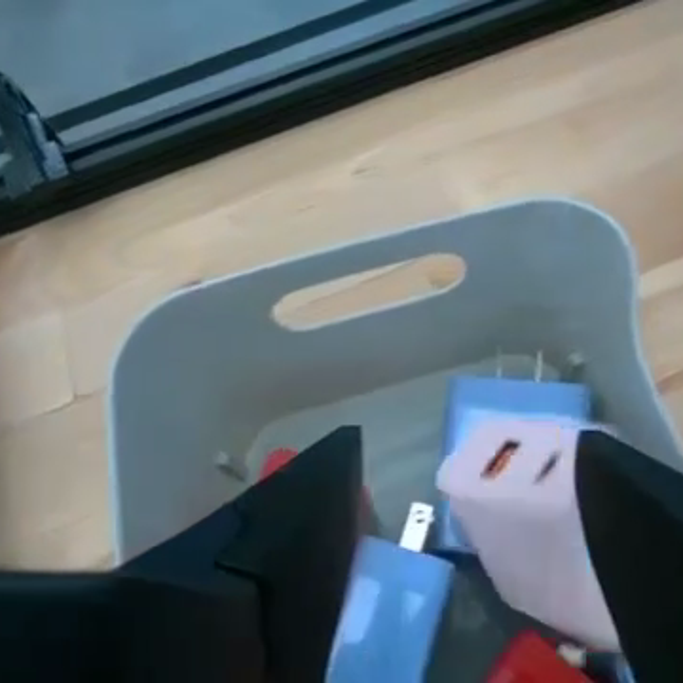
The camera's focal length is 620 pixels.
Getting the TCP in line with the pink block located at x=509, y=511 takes one centimetre right and three centimetres down.
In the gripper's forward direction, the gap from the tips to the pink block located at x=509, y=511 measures three centimetres.
